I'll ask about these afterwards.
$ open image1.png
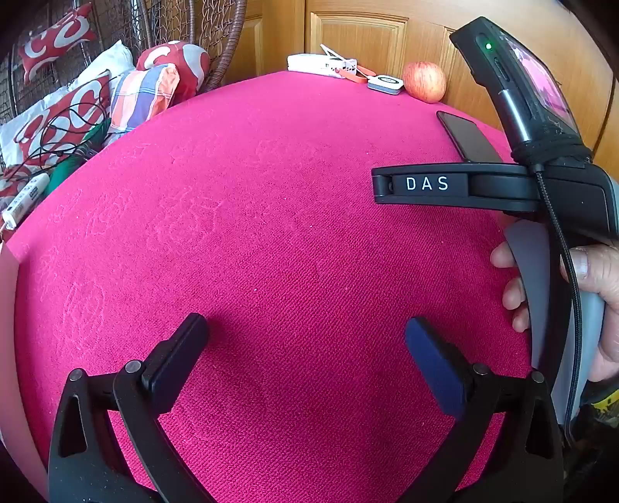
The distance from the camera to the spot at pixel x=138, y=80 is 0.297 m.
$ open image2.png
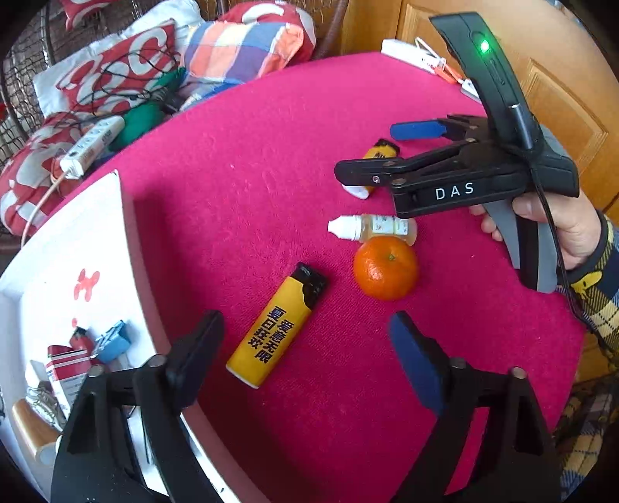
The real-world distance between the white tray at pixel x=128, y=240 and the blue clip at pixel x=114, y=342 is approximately 0.071 m.
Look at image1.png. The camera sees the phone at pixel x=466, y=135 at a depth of 0.239 m.
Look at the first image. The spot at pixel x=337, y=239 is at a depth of 0.147 m.
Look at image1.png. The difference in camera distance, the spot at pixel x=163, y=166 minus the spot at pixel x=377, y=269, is 0.069 m.
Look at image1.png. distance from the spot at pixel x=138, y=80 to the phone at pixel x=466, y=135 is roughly 0.596 m
